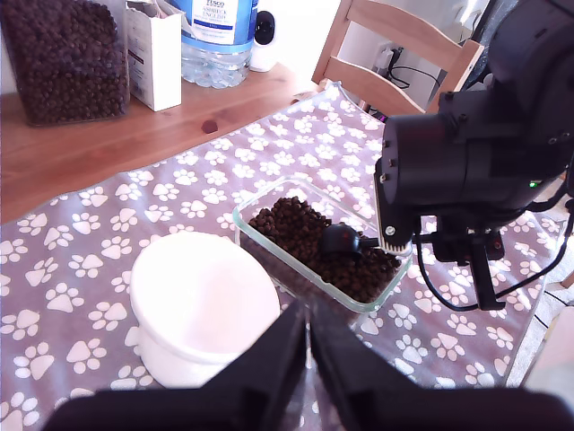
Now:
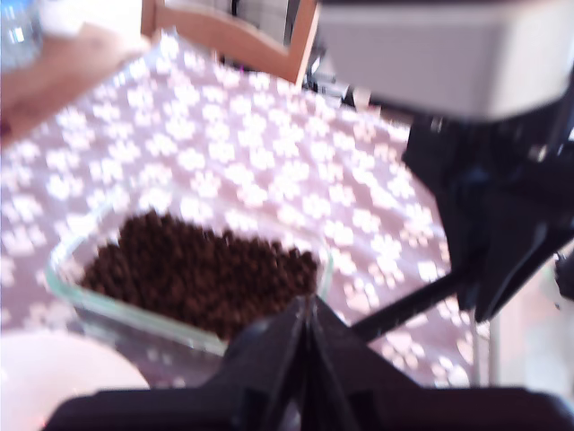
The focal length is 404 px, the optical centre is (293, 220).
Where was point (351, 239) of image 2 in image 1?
[432, 262]
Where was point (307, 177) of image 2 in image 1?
hidden
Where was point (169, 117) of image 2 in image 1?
[320, 143]
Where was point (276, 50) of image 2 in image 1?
[416, 107]
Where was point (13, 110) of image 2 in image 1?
[220, 116]
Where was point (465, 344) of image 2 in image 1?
[500, 361]
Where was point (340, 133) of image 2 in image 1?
hidden
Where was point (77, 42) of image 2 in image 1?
[269, 77]
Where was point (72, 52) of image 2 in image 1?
[264, 84]
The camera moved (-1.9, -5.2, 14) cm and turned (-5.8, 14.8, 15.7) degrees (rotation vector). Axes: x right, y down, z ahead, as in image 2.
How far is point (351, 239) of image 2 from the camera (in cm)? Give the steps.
In image 1: (432, 262)
Lens distortion: small
Corrected for the turn = (432, 262) rotated by (5.8, -14.8, -15.7) degrees = (324, 197)
Disparity in y = 197 - 239 = -42 px
Pixels from centre = 197 - 220 = -23 px
Depth = (focal length * move down - pixels from centre * move ahead) / disparity = (404 * (-5.2) - (-23) * 14) / (-42) = (-2100.8 - (-322)) / (-42) = -1778.8 / (-42) = 42.4 cm
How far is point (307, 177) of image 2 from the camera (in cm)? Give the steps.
In image 1: hidden, so can't triangulate
Depth ~ 48.3 cm
